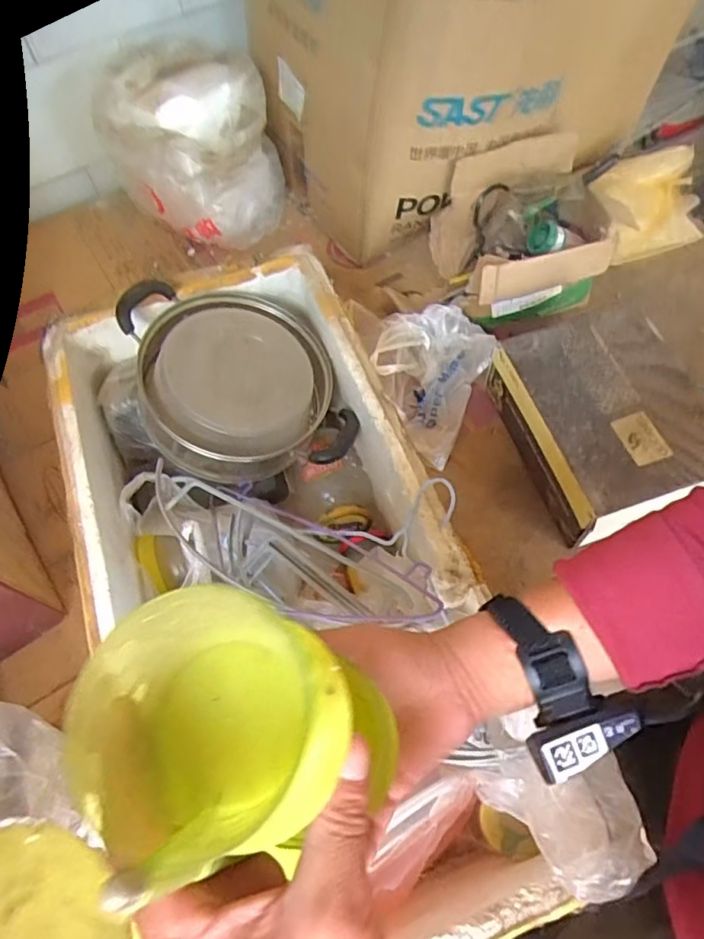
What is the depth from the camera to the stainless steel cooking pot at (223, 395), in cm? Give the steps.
Edges: (142, 420), (358, 420)
Actual size parallel to the image plane: about 28.4 cm
Size in pixels = 358 - 142 = 216 px
Focal length: about 560 px
Depth = focal length * actual size / size in pixels = 560 * 28.4 / 216 = 73.6 cm
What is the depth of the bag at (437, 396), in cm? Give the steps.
Edges: (433, 304), (440, 471)
Actual size parallel to the image plane: about 27.2 cm
Size in pixels = sqrt((440 - 433)^2 + (471 - 304)^2) = 167 px
Depth = focal length * actual size / size in pixels = 560 * 27.2 / 167 = 91.2 cm
